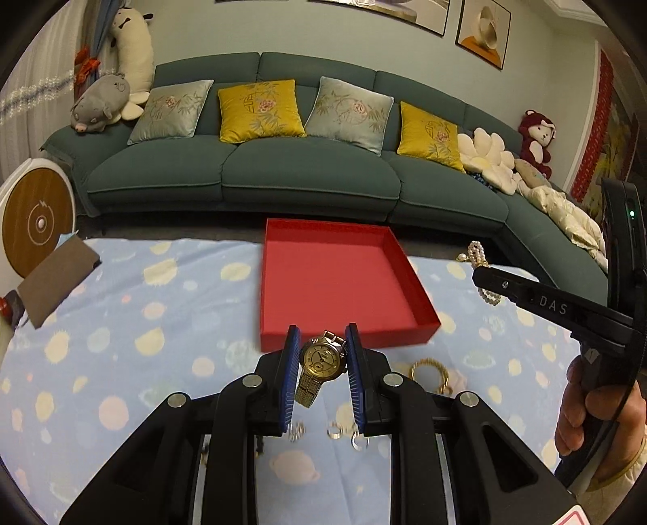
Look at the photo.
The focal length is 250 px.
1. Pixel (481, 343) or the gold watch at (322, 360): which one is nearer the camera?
the gold watch at (322, 360)
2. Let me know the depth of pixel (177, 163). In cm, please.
around 79 cm
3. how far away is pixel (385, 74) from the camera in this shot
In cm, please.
around 117 cm
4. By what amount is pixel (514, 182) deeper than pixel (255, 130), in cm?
around 33 cm
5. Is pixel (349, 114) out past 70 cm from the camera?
yep
